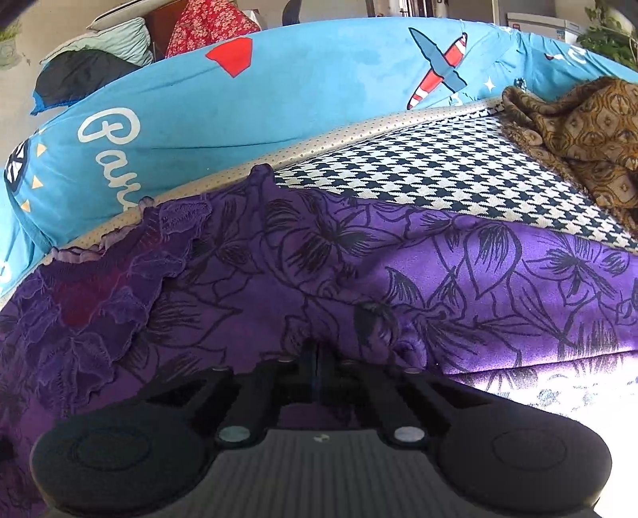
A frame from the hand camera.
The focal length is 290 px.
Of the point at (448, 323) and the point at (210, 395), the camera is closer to the point at (210, 395).
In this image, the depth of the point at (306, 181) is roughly 0.281 meters.
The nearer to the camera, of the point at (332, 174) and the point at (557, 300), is the point at (557, 300).
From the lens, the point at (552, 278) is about 0.155 meters away.
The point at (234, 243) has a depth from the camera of 0.222 meters.
